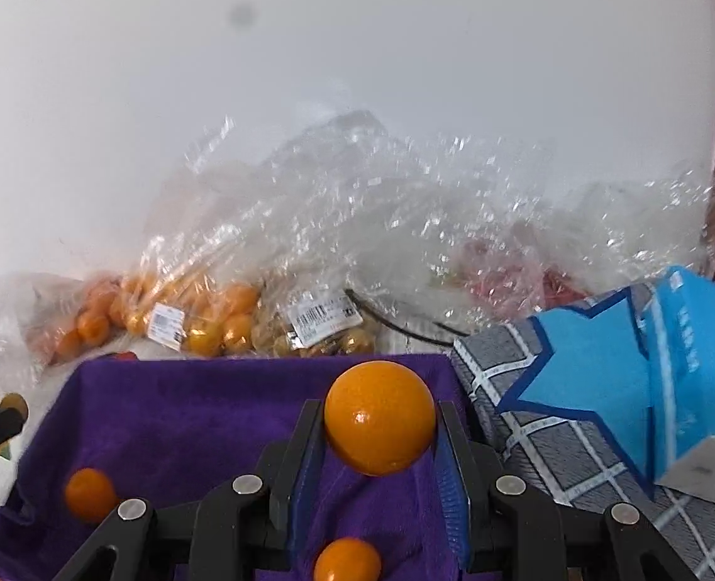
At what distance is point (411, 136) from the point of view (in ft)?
1.136

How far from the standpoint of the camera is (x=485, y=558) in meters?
0.060

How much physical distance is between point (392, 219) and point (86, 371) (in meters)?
0.315

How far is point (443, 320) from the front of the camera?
293mm

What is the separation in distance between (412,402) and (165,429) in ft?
0.798

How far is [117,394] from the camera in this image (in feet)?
0.915

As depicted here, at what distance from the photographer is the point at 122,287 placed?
0.398 meters

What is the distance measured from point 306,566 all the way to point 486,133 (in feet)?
1.234

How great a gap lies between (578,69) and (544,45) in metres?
0.042

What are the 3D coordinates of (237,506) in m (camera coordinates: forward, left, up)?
(0.068, 0.025, -0.044)

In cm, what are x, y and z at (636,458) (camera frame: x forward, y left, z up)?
(16.4, -15.9, -9.5)

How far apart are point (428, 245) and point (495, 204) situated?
0.238 ft

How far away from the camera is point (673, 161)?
1.041 ft

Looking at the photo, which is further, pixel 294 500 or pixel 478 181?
pixel 478 181

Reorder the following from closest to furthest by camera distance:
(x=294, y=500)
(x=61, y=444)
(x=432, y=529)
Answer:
(x=294, y=500)
(x=432, y=529)
(x=61, y=444)

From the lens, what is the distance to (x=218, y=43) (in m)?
0.302

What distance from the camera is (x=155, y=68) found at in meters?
0.312

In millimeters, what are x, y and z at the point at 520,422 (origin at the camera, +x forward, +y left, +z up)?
(182, -85, -69)

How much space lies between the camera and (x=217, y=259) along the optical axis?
1.205ft

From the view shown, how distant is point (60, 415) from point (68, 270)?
0.950 ft

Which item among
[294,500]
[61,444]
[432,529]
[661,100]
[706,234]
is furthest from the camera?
[706,234]

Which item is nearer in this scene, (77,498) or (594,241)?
(77,498)
